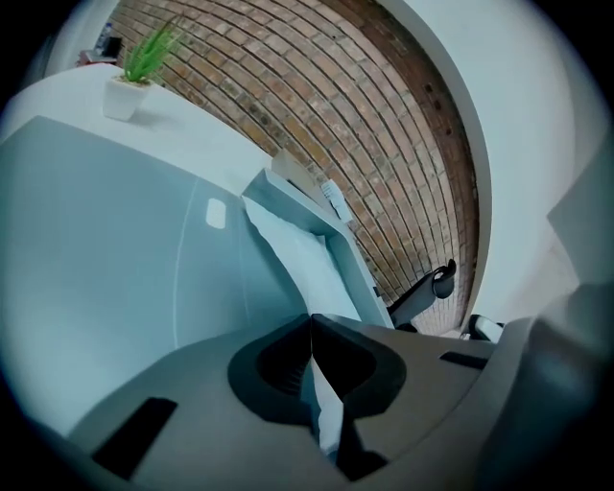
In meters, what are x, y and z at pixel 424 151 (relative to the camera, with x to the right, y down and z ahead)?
(0.460, -0.365, 0.422)

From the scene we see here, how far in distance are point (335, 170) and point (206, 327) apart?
1.872 ft

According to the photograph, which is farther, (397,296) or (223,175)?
(397,296)

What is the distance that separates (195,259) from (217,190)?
0.091 metres

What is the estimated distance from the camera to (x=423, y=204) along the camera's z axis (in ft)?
1.809

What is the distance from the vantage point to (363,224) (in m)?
0.637

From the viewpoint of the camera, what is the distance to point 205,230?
0.370 feet

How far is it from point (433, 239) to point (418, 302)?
1.180 feet

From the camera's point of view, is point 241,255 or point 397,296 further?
point 397,296

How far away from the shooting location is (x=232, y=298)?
10.3cm

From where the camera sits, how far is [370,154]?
0.461 metres

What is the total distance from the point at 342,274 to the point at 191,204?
23.3cm

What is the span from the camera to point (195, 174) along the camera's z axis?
12.7 centimetres

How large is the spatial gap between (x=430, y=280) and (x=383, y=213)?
15.53 inches

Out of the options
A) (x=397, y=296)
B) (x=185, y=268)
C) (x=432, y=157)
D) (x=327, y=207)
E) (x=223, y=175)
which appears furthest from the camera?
(x=397, y=296)

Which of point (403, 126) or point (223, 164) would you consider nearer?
point (223, 164)

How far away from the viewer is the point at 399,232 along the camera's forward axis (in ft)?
2.127

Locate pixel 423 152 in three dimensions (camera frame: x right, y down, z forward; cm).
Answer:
(45.7, -36.1, 42.5)

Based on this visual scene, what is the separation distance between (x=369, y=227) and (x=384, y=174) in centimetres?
24.7

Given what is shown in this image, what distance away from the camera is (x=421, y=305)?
0.700m

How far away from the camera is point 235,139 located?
24.4 cm

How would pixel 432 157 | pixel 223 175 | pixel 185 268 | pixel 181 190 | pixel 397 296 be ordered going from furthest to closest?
1. pixel 397 296
2. pixel 432 157
3. pixel 223 175
4. pixel 181 190
5. pixel 185 268

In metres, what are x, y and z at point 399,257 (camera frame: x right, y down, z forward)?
(0.520, 0.078, 0.743)
